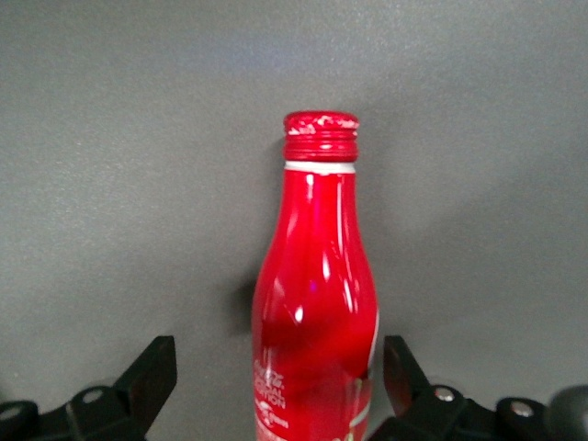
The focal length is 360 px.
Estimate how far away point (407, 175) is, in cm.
16.1
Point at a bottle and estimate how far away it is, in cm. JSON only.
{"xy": [315, 303], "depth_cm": 12.1}
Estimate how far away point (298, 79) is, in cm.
15.2
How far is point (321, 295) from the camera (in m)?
0.121
